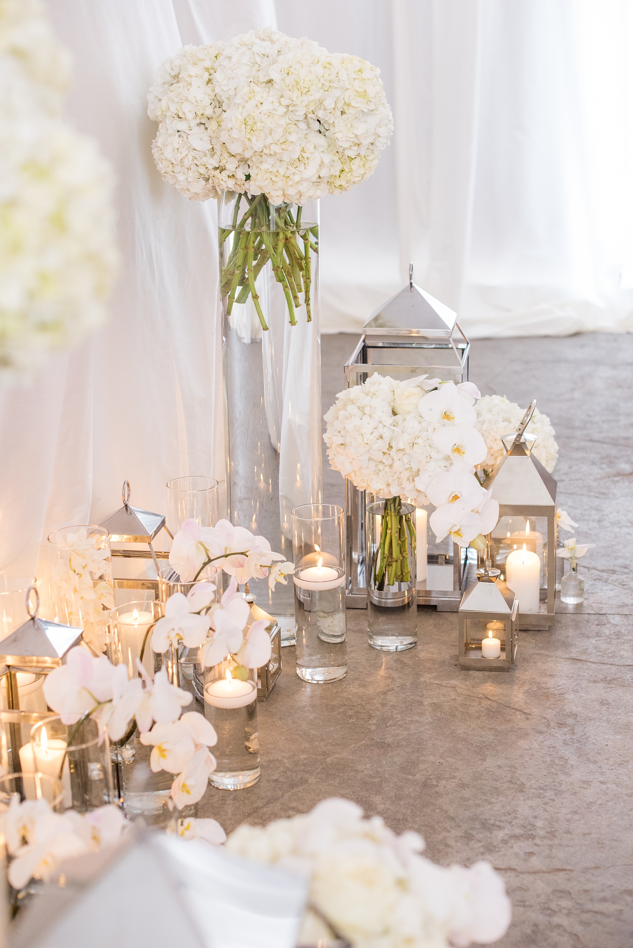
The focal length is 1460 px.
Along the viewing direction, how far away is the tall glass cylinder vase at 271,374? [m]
1.89 metres.

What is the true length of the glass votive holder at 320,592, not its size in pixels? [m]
0.22 metres.

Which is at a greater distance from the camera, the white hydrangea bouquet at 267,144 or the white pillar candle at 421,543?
The white pillar candle.

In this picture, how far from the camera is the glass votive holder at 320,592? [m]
1.78 metres.

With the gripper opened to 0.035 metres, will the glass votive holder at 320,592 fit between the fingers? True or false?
False.

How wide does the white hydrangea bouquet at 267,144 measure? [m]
0.28 metres.

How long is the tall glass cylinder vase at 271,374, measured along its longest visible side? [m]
0.58 metres.

